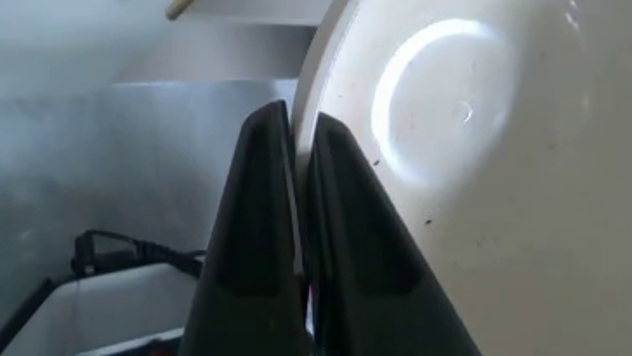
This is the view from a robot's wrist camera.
Measured from the camera, point 542,84 is eight inches away.
The range from the camera to point 197,205 is forty inches.
Relative to point 473,256, point 113,190 is further back by twenty-nine inches.
Point 422,127 appears at a camera distance of eight inches.
A string stretched from point 542,84 to point 214,141 would measure thirty-five inches.
